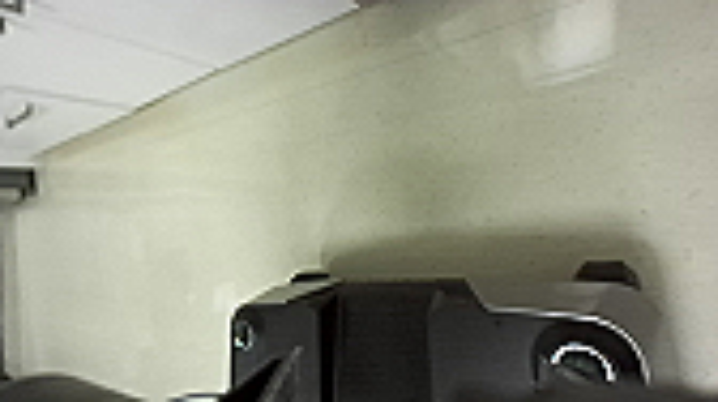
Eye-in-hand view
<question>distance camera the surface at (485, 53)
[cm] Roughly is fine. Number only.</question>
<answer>76</answer>
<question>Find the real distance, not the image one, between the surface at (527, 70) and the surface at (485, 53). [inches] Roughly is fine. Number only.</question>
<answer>4</answer>
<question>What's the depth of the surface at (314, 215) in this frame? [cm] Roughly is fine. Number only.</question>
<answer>100</answer>
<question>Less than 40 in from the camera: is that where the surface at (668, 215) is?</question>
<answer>yes</answer>
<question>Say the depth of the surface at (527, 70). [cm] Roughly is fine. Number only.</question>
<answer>72</answer>
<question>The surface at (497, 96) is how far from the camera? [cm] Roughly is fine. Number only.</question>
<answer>74</answer>
